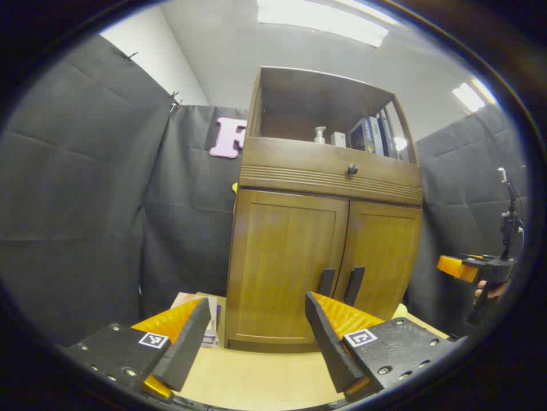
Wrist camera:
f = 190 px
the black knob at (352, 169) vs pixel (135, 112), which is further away Pixel (135, 112).
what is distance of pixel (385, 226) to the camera Approximately 39.4 centimetres.
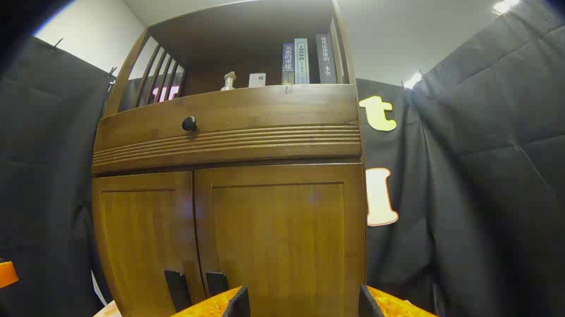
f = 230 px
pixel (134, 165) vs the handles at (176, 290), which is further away Pixel (134, 165).
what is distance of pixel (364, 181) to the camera Approximately 32.6 centimetres.
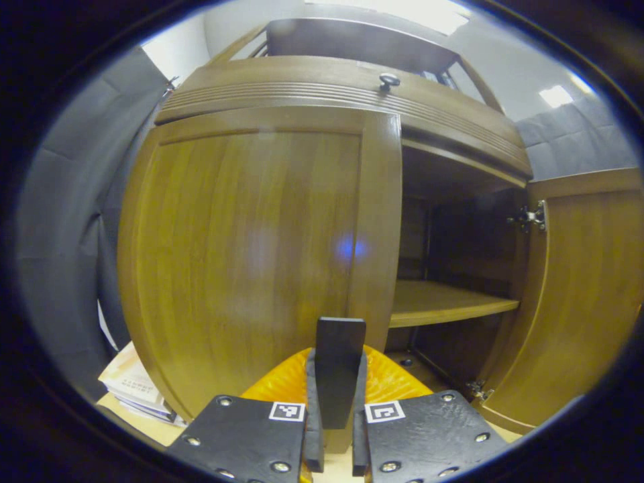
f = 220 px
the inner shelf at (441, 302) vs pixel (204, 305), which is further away The inner shelf at (441, 302).
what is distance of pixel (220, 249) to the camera Approximately 15.7 centimetres.
